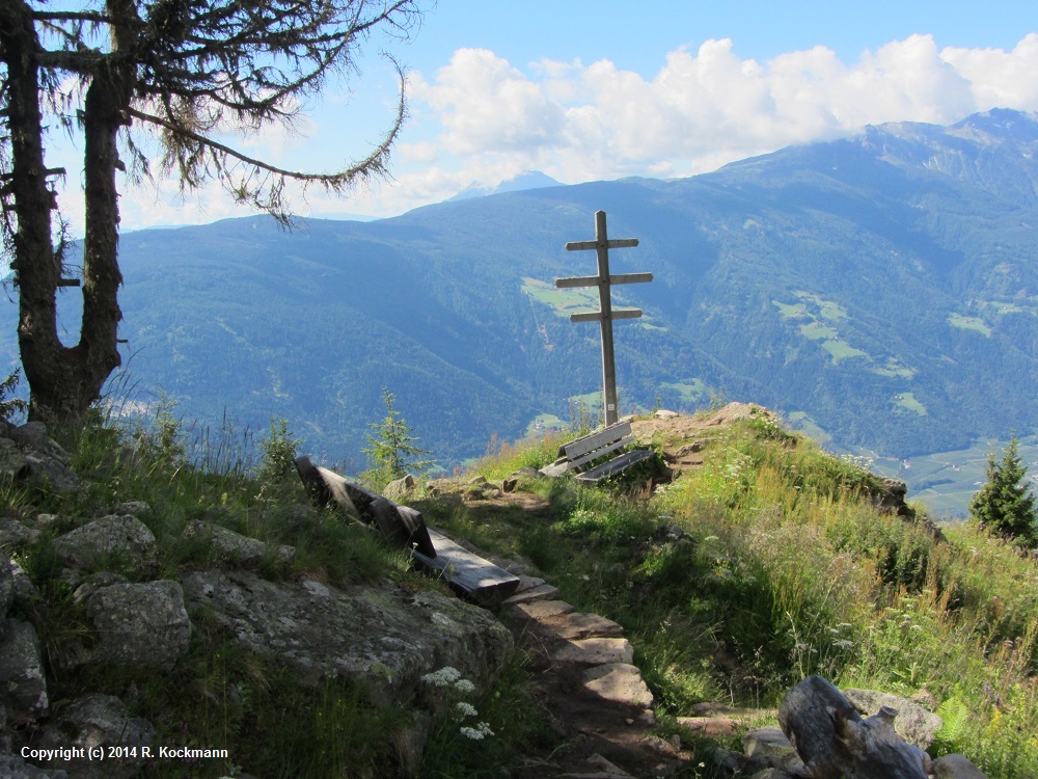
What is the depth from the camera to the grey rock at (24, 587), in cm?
312.9
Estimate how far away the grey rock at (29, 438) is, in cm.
465.2
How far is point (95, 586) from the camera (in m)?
3.36
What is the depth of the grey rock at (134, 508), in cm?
408.6
